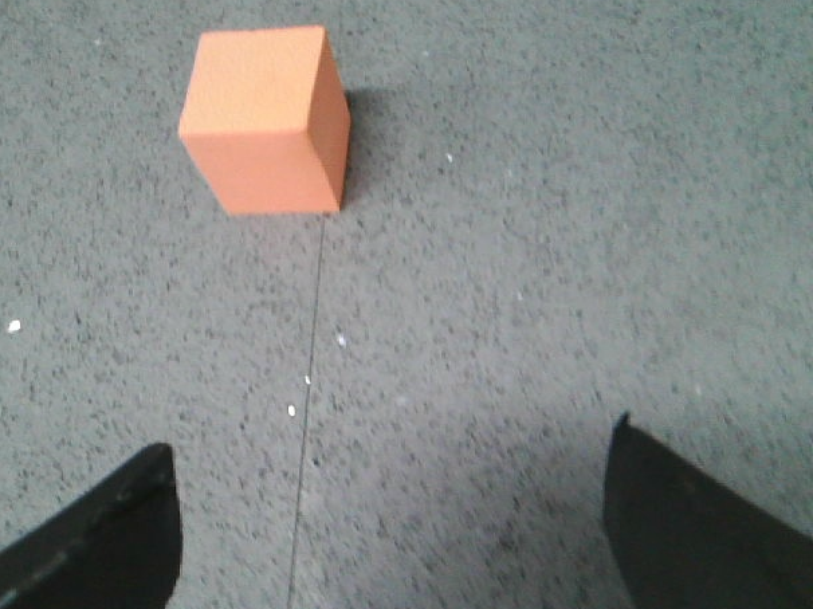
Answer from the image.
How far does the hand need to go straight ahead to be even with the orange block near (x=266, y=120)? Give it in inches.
7.7

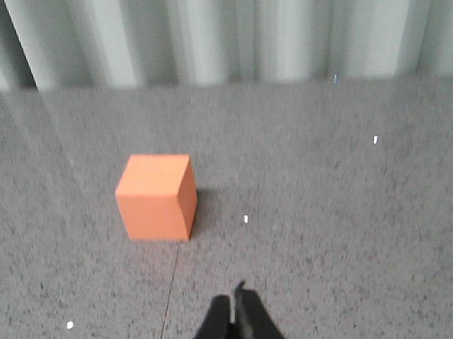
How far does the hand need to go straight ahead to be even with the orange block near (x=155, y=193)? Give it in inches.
11.0

